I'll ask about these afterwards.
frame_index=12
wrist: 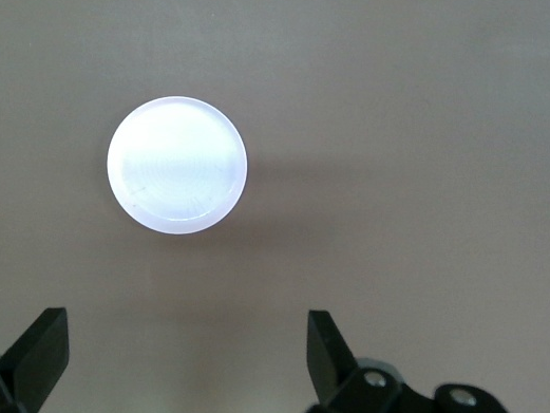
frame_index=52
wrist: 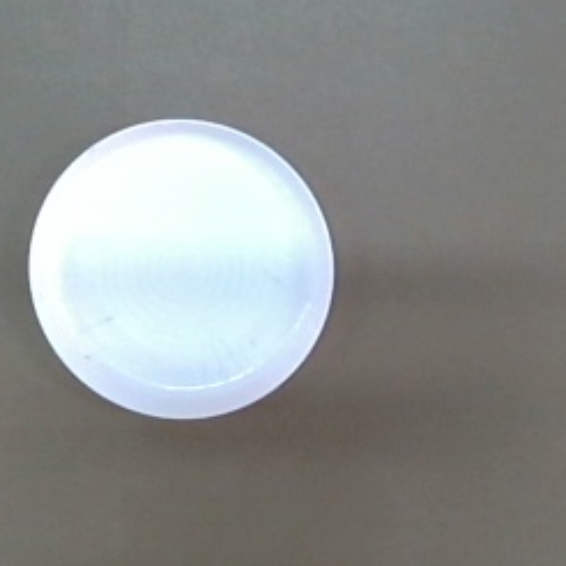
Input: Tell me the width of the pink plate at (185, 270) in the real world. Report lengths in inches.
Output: about 7.3 inches
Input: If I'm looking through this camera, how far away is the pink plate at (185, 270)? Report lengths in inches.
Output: about 21.5 inches
